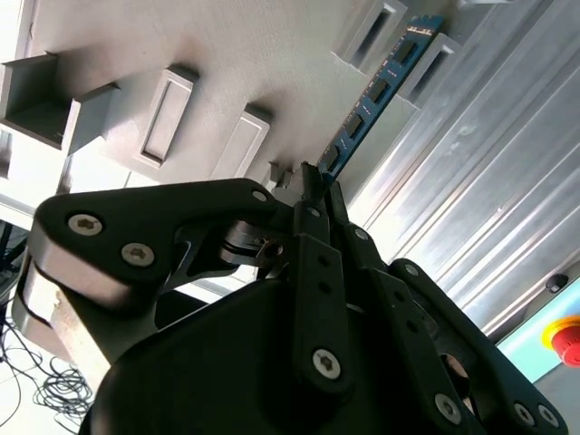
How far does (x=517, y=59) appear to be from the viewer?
20.5 cm

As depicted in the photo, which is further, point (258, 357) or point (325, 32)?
point (325, 32)

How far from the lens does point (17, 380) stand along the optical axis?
1.50 meters

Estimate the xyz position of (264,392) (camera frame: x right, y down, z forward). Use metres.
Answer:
(-0.004, 0.032, 0.063)

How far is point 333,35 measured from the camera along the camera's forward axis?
0.19 m

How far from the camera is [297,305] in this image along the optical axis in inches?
3.02

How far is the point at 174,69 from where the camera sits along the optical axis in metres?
0.20

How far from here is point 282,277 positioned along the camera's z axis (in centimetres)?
9.7

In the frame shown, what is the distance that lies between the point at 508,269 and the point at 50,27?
347 mm

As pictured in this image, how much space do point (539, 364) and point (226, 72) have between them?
328 millimetres

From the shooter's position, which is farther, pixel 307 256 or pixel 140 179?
pixel 140 179

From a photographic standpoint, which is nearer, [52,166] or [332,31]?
[332,31]

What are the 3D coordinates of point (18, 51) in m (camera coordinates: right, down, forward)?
(-0.153, -0.093, 0.201)

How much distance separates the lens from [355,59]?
0.19 metres

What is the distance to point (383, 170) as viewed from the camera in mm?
239

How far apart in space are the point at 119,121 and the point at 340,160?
0.14 m

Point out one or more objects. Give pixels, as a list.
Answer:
- red button [566, 343]
